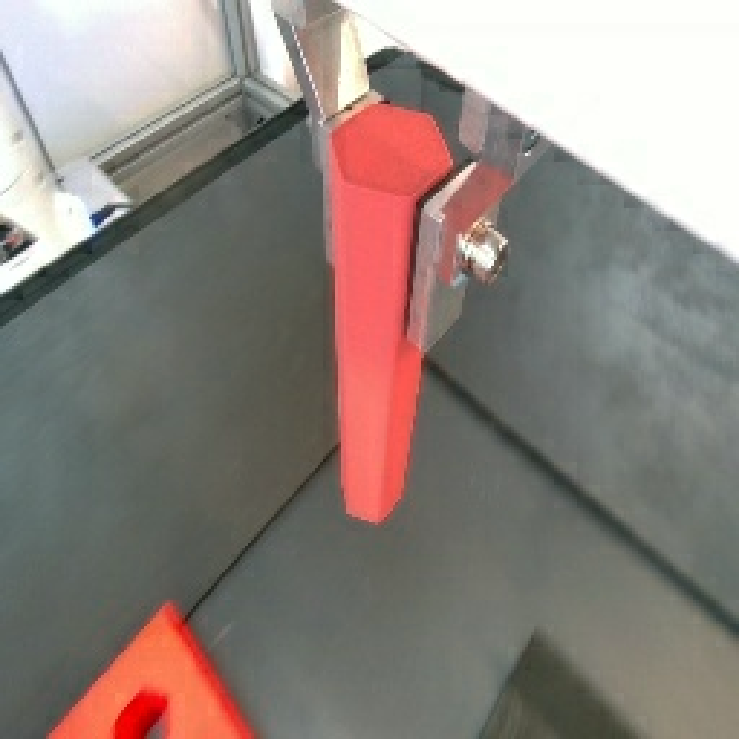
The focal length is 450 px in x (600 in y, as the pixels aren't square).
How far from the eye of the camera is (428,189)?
0.372ft

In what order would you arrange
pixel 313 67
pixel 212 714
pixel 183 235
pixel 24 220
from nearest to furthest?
pixel 313 67, pixel 212 714, pixel 183 235, pixel 24 220

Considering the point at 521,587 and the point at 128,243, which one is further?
the point at 521,587

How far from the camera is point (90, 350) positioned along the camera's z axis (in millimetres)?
326

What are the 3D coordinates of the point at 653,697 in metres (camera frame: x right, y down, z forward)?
(0.217, 0.181, 0.332)

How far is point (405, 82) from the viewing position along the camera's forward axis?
0.472 metres

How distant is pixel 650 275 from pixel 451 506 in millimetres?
226

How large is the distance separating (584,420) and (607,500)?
55 millimetres

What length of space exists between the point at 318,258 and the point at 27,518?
27.0 centimetres

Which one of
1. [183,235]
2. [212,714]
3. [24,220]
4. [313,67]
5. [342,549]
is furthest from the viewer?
[24,220]

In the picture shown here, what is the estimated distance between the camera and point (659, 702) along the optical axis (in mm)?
330

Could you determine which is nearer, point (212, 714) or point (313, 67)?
point (313, 67)

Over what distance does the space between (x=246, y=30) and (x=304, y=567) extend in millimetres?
746

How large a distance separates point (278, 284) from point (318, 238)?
53mm

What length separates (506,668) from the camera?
34.4 cm

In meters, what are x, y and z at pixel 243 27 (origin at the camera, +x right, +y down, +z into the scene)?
(-0.210, -0.466, 0.806)

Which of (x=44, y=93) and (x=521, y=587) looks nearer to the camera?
(x=521, y=587)

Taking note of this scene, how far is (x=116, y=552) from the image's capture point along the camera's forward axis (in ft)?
1.092

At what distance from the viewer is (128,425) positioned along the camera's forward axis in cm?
33.8

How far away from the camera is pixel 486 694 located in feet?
1.099

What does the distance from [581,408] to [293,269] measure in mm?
276

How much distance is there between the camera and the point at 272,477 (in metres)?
0.399

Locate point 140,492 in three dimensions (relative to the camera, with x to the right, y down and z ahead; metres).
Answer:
(-0.168, 0.068, 0.342)
